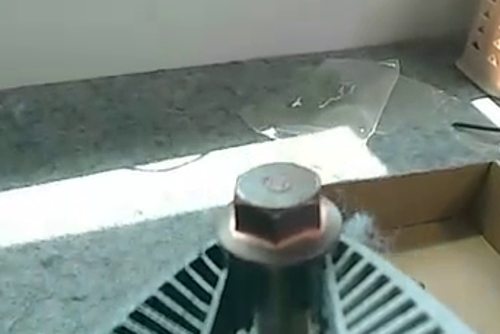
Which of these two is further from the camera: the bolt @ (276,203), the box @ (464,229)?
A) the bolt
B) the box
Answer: B
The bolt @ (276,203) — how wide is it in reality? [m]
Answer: 0.015 m.
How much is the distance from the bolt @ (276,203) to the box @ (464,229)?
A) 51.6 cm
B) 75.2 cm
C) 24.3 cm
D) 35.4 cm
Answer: D
